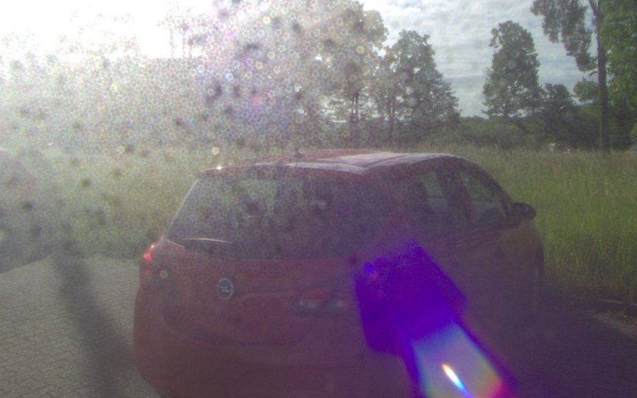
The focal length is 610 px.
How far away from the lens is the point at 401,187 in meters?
3.09

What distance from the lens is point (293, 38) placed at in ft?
191

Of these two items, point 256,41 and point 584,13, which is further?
point 256,41

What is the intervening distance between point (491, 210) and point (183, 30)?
175 ft

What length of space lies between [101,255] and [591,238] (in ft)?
20.1

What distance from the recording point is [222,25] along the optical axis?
178 feet

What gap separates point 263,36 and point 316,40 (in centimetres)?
525

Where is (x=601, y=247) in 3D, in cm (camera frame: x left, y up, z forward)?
(-286, -46, 632)

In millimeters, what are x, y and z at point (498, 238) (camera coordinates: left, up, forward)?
(-1166, -241, 4034)

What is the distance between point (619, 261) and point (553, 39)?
137 ft

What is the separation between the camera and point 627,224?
21.9 feet

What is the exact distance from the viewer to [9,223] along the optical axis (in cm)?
915

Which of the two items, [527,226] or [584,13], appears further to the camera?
[584,13]

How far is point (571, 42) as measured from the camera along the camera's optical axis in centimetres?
4300

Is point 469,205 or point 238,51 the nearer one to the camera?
point 469,205

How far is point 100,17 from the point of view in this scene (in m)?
69.9

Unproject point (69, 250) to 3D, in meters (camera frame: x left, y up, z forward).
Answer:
(3.55, -0.69, 8.68)

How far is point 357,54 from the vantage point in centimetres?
5284

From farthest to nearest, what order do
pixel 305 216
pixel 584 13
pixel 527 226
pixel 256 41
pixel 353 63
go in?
pixel 256 41 > pixel 353 63 > pixel 584 13 > pixel 527 226 > pixel 305 216

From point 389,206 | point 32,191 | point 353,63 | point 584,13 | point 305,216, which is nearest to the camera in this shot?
point 389,206

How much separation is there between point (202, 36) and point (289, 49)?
8.61 m

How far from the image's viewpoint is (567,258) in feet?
19.9

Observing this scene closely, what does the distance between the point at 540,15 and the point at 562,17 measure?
1.75 m
